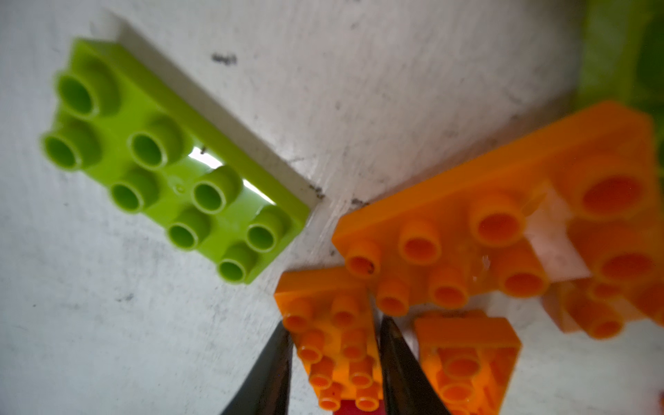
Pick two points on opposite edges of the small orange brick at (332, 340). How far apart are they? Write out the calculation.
Physical size ~ 2.9 cm
Endpoints: (296, 346), (375, 334)
Size in the image = sqrt((375 - 296)**2 + (346 - 334)**2) = 80 px
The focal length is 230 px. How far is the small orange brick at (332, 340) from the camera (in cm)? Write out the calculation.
Depth = focal length * physical size / size in the image = 230 * 2.9 / 80 = 8.3 cm
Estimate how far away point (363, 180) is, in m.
0.071
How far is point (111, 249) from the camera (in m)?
0.088
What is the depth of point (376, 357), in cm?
8.9
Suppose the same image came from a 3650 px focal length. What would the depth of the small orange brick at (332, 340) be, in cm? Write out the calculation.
Depth = focal length * physical size / size in the image = 3650 * 2.9 / 80 = 132.3 cm
